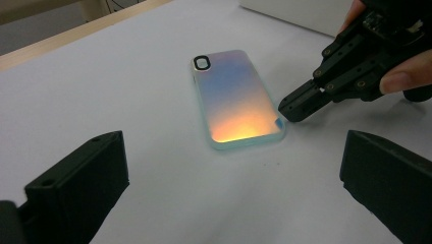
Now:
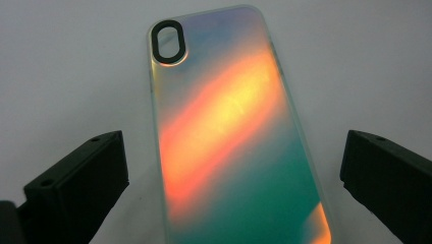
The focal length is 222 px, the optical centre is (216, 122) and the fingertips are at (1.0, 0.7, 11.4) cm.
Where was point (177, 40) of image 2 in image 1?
[206, 62]
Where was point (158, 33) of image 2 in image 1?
[197, 60]
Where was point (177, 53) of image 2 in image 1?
[206, 66]
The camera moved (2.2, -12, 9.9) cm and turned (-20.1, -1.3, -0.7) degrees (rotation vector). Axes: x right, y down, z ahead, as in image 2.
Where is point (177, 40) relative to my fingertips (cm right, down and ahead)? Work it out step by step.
In image 1: (206, 62)
Lens distortion: small
Without the rotation = (206, 62) rotated by (20.1, 1.3, 0.7) degrees = (211, -35)
Shift in y = -35 - 40 = -75 px
Pixels from centre = -35 - 122 = -157 px
Depth = (focal length * move down - pixels from centre * move ahead) / shift = (222 * (-12) - (-157) * 9.9) / (-75) = (-2664 - (-1554.3)) / (-75) = -1109.7 / (-75) = 14.8 cm
Right of the camera = (x - centre x) * depth / focal length = (177 - 216) * 14.8 / 222 = -2.6 cm
Down from the camera = (y - centre y) * depth / focal length = (40 - 122) * 14.8 / 222 = -5.5 cm
From the fingertips = (right, down, depth) - fingertips = (-2.6, -5.5, 14.8) - (1.0, 0.7, 11.4) = (-3.6, -6.2, 3.4) cm
If I closed now, would that point be between the fingertips? no
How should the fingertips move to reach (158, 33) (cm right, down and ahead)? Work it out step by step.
In image 1: (197, 60)
Lens distortion: small
Without the rotation = (197, 60) rotated by (20.1, 1.3, 0.7) degrees = (200, -38)
Shift in y = -38 - 33 = -71 px
Pixels from centre = -38 - 122 = -160 px
Depth = (focal length * move down - pixels from centre * move ahead) / shift = (222 * (-12) - (-160) * 9.9) / (-71) = (-2664 - (-1584)) / (-71) = -1080 / (-71) = 15.2 cm
Right of the camera = (x - centre x) * depth / focal length = (158 - 216) * 15.2 / 222 = -4.0 cm
Down from the camera = (y - centre y) * depth / focal length = (33 - 122) * 15.2 / 222 = -6.1 cm
From the fingertips = (right, down, depth) - fingertips = (-4.0, -6.1, 15.2) - (1.0, 0.7, 11.4) = (-5.0, -6.8, 3.8) cm
If I closed now, would that point be between the fingertips? no
